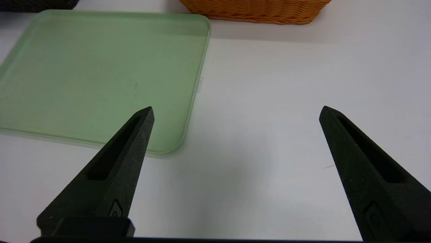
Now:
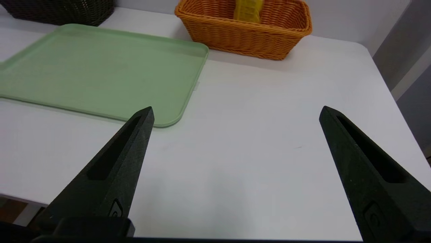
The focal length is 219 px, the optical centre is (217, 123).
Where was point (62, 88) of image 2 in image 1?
[54, 110]
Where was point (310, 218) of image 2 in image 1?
out of view
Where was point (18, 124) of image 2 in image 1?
[22, 163]
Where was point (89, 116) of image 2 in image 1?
[87, 144]
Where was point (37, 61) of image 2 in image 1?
[22, 73]
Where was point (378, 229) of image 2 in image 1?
on the gripper
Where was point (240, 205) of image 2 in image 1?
out of view
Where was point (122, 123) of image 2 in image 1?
hidden
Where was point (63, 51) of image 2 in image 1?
[46, 55]
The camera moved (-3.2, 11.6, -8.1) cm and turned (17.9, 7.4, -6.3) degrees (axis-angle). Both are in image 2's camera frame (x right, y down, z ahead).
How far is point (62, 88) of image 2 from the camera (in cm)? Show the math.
Same point in image 1: (54, 110)
Lens distortion: small
Corrected for the turn = (54, 110) rotated by (-17.9, -7.4, 6.3) degrees = (0, 160)
Parallax in y = 160 − 88 = 72 px
Pixels from centre = 160 − 123 = 37 px
Depth = (focal length × move down − pixels from centre × move ahead) ÷ parallax = (219 × 11.6 − 37 × (-8.1)) ÷ 72 = (2540.4 − (-299.7)) ÷ 72 = 2840.1 ÷ 72 = 39.4 cm
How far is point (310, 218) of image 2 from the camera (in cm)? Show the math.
Same point in image 1: out of view, so can't triangulate
Depth ≈ 27.2 cm
